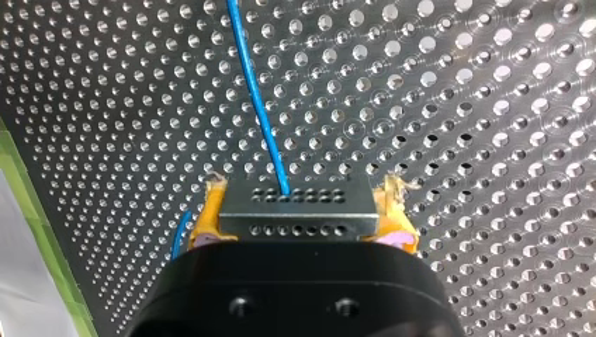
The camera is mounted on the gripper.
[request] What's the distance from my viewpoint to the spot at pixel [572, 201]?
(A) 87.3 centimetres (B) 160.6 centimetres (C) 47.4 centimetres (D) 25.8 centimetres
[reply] D
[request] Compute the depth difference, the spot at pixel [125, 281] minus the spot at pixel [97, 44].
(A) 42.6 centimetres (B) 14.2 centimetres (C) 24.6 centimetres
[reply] B
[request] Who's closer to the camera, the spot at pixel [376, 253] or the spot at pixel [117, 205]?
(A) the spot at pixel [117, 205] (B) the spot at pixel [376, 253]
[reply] B
